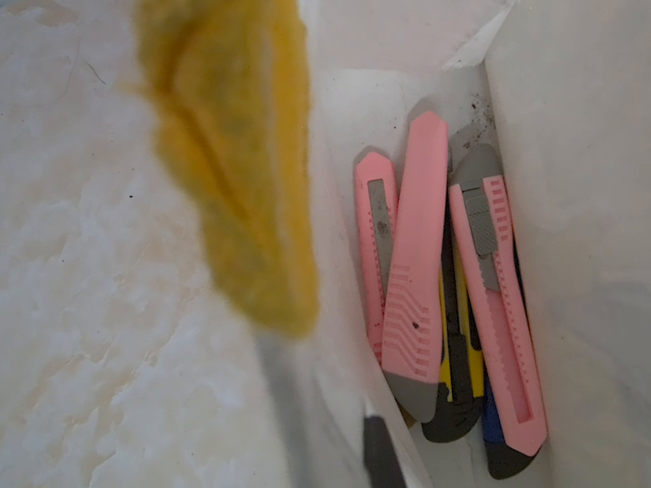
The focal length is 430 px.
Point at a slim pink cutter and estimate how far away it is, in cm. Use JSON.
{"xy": [480, 211], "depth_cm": 24.9}
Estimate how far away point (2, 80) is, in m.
0.294
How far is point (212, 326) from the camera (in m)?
0.274
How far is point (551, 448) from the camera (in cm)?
23.9
